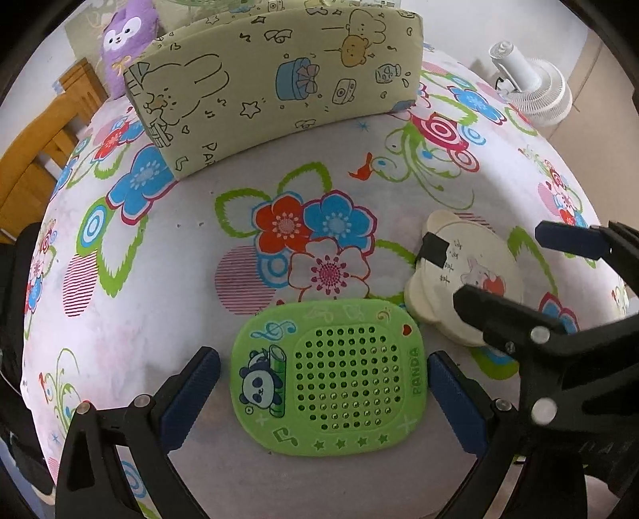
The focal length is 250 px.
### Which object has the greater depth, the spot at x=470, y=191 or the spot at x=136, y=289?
spot at x=470, y=191

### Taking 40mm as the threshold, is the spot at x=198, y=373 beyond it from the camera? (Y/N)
Y

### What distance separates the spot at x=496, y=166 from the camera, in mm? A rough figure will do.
160

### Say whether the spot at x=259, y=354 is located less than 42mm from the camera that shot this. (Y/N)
N

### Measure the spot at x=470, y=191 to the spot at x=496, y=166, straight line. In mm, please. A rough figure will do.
60

